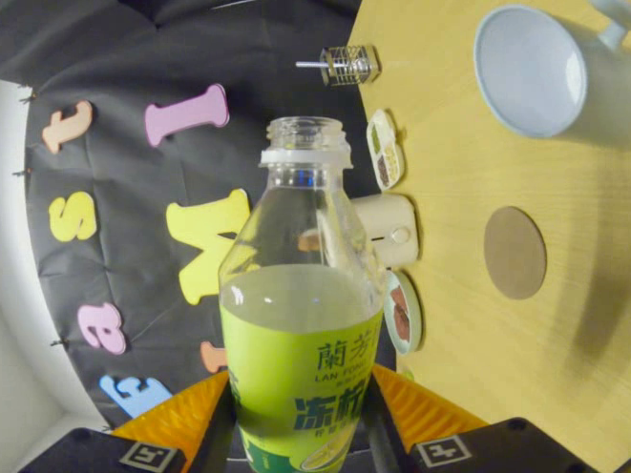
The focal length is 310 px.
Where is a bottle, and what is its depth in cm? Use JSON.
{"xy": [298, 266], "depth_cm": 9.2}
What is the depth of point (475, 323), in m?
0.411
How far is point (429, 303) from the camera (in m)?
0.635
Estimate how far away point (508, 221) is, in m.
0.297
